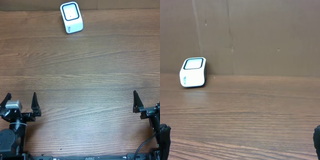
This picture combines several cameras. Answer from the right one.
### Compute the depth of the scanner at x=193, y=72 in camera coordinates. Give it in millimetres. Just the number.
534

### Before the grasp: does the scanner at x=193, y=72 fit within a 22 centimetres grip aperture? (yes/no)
yes

